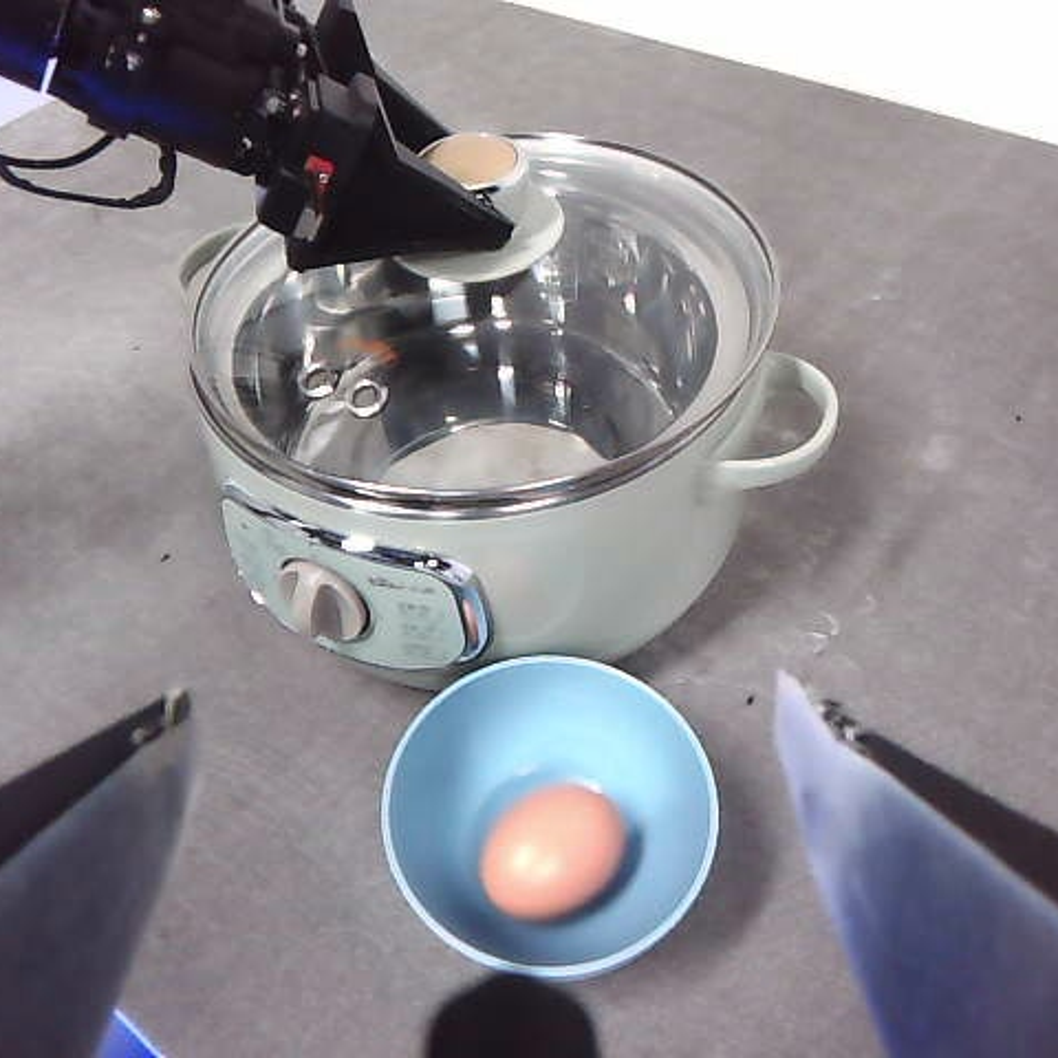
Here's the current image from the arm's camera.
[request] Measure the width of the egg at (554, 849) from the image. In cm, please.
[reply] 5.8 cm.
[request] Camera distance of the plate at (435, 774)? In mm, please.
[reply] 385 mm.
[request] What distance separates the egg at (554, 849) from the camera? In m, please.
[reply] 0.357 m.
